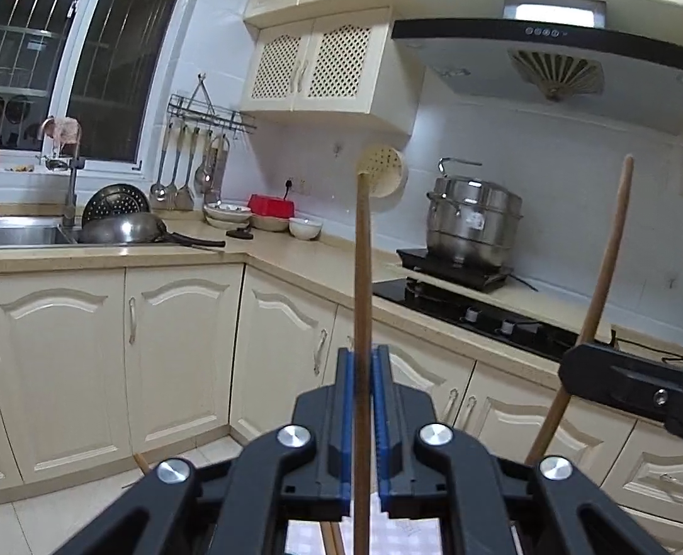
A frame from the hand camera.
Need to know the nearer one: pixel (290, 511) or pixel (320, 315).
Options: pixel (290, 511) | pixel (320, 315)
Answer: pixel (290, 511)
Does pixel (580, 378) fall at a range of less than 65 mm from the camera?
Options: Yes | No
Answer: No
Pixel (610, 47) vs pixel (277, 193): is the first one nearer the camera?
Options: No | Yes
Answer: Yes
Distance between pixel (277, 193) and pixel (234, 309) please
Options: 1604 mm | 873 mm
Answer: 873 mm
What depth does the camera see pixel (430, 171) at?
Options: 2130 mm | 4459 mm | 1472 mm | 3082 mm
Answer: 1472 mm
